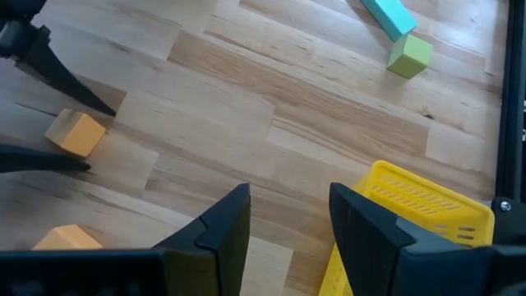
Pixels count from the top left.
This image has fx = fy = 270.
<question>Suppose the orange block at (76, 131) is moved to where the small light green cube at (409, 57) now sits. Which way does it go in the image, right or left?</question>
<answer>right</answer>
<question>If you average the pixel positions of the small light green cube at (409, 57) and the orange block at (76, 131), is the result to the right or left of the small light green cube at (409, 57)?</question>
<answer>left</answer>
